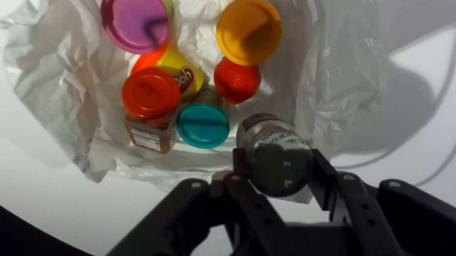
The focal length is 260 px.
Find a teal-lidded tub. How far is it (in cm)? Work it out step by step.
Location: (203, 126)
Edge pixels: (188, 143), (221, 104)
Apparent size = √((221 - 188)² + (143 - 104)²) = 51 px
Physical size ≈ 5.0 cm
Depth = focal length × physical size / apparent size = 260 × 5.0 / 51 = 25.5 cm
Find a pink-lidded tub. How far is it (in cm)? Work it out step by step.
Location: (135, 25)
Edge pixels: (103, 27), (169, 27)
Apparent size = 169 - 103 = 66 px
Physical size ≈ 4.9 cm
Depth = focal length × physical size / apparent size = 260 × 4.9 / 66 = 19.3 cm
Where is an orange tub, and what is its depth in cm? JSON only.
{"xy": [249, 32], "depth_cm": 20.1}
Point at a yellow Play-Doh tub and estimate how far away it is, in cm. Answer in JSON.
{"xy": [178, 71], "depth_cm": 23.3}
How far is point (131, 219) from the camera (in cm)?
42.1
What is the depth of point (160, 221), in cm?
9.4
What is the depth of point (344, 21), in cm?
23.9
